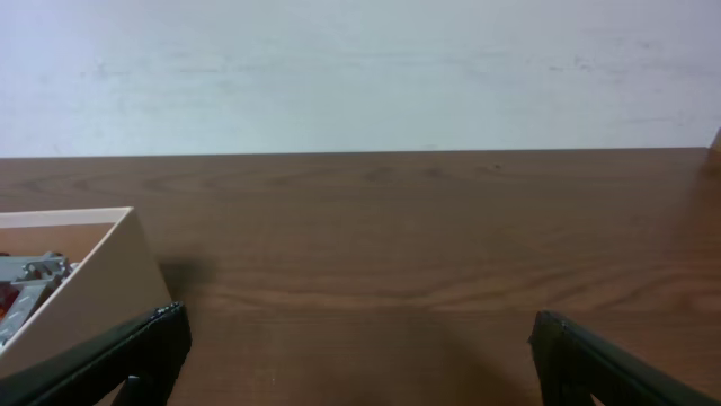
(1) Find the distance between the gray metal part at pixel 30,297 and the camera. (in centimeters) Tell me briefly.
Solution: Roughly 22.5 centimetres from the viewpoint.
